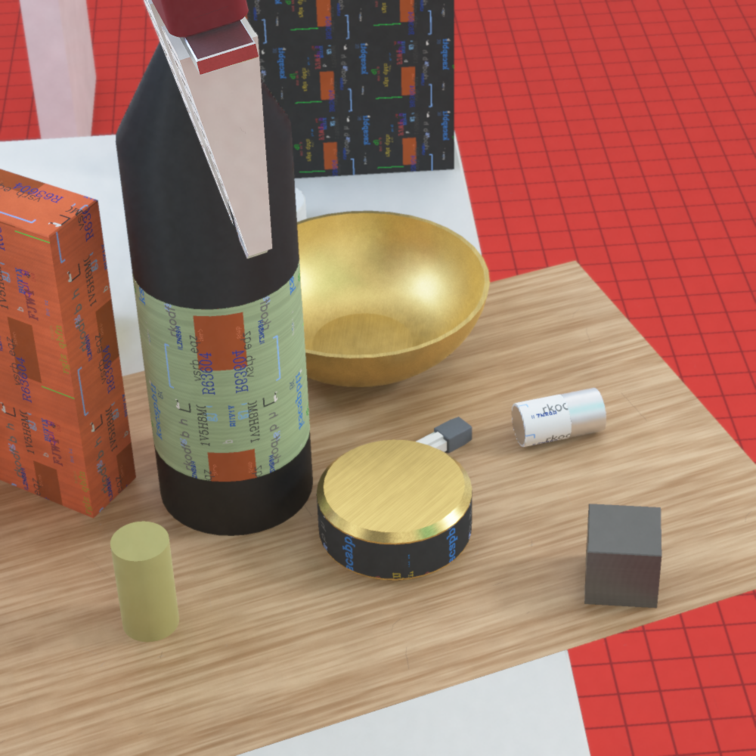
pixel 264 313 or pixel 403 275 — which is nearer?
pixel 264 313

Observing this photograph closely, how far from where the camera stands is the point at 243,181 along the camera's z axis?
2.251 ft

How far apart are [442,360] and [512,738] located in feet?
1.01

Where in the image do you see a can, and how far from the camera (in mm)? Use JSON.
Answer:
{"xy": [395, 509], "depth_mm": 1002}

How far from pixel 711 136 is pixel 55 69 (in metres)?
0.97

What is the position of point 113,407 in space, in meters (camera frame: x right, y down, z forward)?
(-0.147, 0.016, 1.038)

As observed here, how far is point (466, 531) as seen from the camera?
1017mm

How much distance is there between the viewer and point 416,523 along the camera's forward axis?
993 mm

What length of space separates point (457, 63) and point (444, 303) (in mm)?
1878

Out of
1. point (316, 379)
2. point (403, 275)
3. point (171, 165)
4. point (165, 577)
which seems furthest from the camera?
point (403, 275)

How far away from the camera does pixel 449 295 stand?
1.19m

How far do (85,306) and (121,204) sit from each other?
34.6 centimetres

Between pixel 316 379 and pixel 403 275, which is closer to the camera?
pixel 316 379

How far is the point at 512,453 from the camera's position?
109.1 centimetres

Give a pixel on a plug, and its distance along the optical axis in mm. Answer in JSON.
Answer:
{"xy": [449, 435], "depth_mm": 1087}

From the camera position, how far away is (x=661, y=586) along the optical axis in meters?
1.00

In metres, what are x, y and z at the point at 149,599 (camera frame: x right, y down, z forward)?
(-0.117, 0.114, 0.959)

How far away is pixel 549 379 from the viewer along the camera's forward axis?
1146mm

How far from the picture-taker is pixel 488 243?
258.9 cm
